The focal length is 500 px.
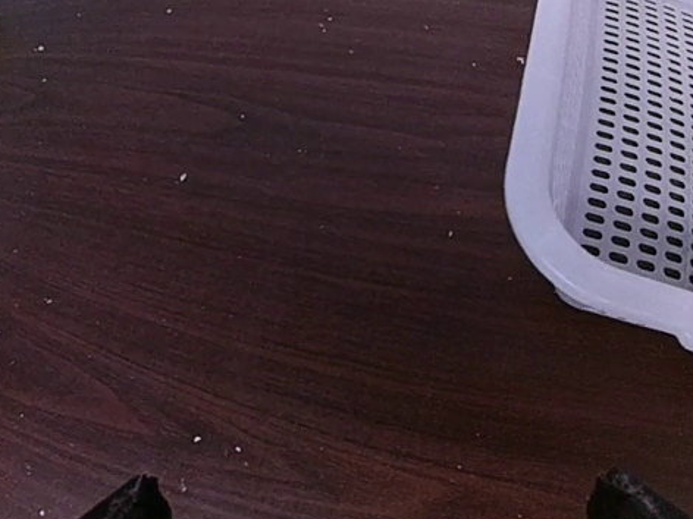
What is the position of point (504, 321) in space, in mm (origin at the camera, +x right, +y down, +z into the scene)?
(75, 30, 228)

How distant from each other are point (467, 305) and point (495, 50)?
0.574 ft

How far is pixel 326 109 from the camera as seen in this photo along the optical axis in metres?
0.292

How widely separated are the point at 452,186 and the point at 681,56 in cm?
20.2

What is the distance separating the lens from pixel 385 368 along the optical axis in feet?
0.745

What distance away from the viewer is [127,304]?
0.258m

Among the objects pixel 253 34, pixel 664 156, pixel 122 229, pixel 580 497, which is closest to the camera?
pixel 580 497

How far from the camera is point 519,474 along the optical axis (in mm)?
200

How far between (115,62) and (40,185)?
0.115m

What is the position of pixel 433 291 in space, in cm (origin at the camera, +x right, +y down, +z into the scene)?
(4.2, 1.5, 23.9)

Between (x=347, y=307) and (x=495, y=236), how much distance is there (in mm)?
83

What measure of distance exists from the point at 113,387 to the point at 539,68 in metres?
0.248

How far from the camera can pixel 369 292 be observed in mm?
243

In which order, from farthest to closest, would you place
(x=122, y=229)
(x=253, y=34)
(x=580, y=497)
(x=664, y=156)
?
(x=253, y=34), (x=122, y=229), (x=664, y=156), (x=580, y=497)

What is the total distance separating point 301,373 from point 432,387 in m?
0.061

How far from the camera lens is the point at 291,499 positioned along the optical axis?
0.208m

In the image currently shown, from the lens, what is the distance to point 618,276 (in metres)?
0.124

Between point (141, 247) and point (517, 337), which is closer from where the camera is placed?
point (517, 337)

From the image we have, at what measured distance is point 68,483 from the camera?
0.725 feet

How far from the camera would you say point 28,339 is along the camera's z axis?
25.7cm

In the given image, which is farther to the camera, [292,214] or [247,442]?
[292,214]

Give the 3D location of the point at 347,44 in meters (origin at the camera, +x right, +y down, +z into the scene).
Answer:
(-0.001, -0.144, 0.313)
